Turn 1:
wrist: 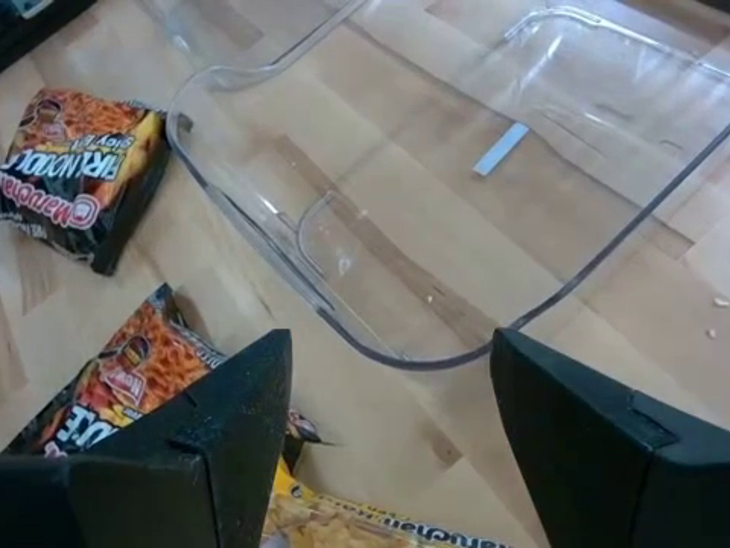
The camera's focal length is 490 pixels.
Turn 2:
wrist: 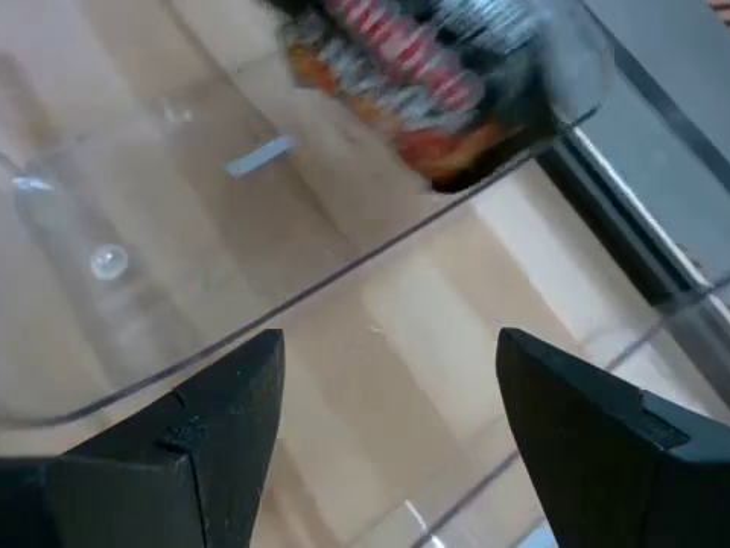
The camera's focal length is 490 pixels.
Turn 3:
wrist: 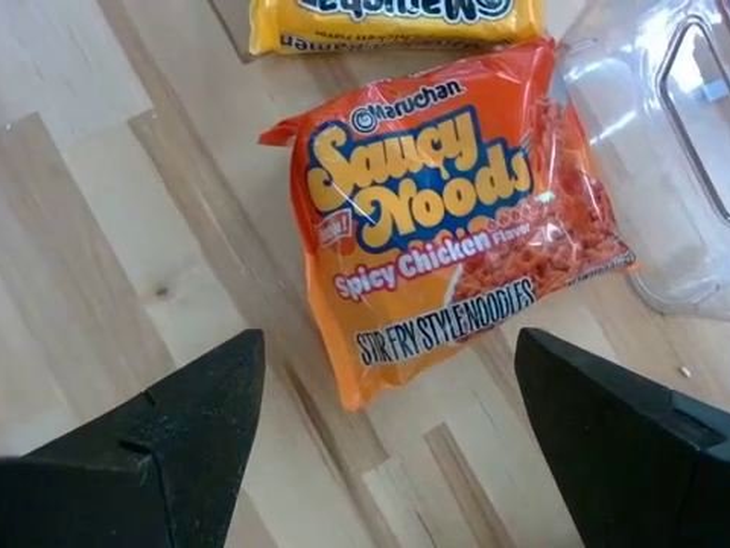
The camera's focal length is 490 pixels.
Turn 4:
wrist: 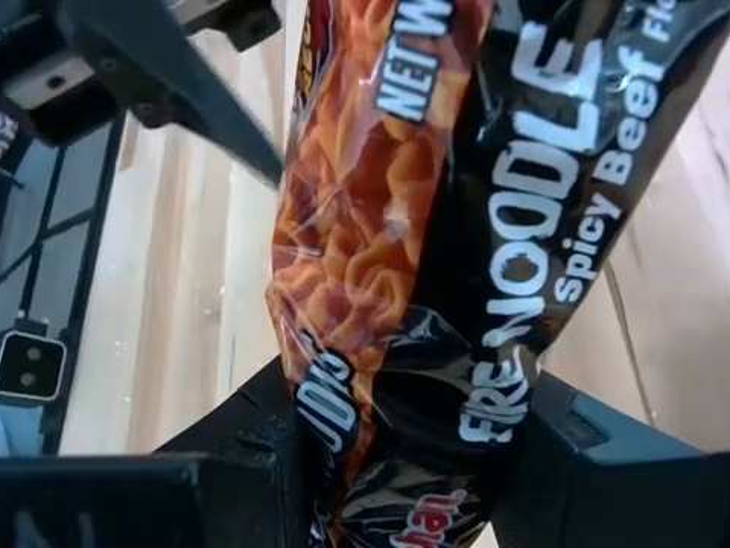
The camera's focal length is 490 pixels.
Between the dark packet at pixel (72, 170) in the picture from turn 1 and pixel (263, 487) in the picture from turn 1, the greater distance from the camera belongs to the dark packet at pixel (72, 170) in the picture from turn 1.
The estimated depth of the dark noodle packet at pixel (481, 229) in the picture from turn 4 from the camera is 6 cm.
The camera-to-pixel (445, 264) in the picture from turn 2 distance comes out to 28 cm.
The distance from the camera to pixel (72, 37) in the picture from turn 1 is 46 cm.
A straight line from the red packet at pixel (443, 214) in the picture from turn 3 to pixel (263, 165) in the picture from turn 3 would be 8 cm long.
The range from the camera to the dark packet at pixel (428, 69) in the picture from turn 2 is 17 cm.
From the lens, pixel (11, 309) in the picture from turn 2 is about 24 cm away.
